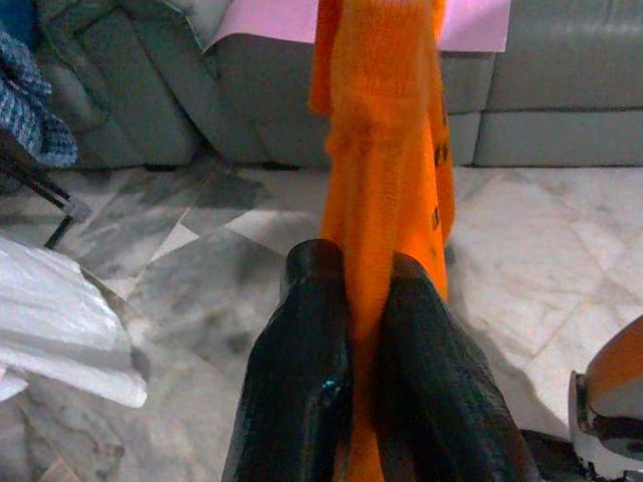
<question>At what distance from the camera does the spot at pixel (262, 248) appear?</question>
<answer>39.3 in</answer>
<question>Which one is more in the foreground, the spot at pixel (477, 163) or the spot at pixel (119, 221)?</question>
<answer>the spot at pixel (477, 163)</answer>
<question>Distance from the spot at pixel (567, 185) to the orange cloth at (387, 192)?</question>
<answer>42.0 in</answer>
